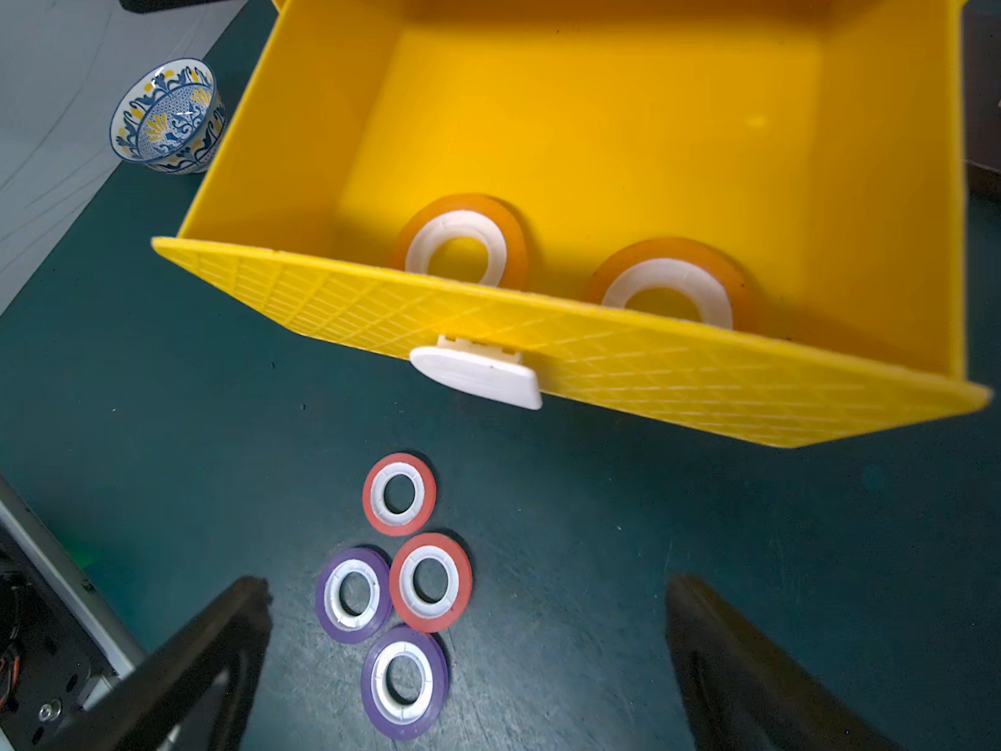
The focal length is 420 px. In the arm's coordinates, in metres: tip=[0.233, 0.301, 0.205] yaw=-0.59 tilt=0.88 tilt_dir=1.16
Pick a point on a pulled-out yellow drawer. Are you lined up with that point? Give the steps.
Pulled-out yellow drawer: at (624, 363)
Going straight down, the gripper lands at: (520, 575)
Error right in the picture ≈ 0.048 m
Error up in the picture ≈ 0.062 m
Picture right, in the arm's axes = (cos(yaw), sin(yaw)) = (cos(-0.59), sin(-0.59)) = (0.831, -0.556)
Picture up, in the arm's axes = (-sin(yaw), cos(yaw)) = (0.556, 0.831)
Move = error right * picture right + error up * picture up = 0.048 * (0.831, -0.556) + 0.062 * (0.556, 0.831) = (0.074, 0.025) m
Goal = tip + move = (0.233, 0.301) + (0.074, 0.025) = (0.307, 0.326) m
Length of the move = sqrt(0.074^2 + 0.025^2) = 0.078 m
Lined up (within 0.02 m)? 0.078 >= 0.02, so no
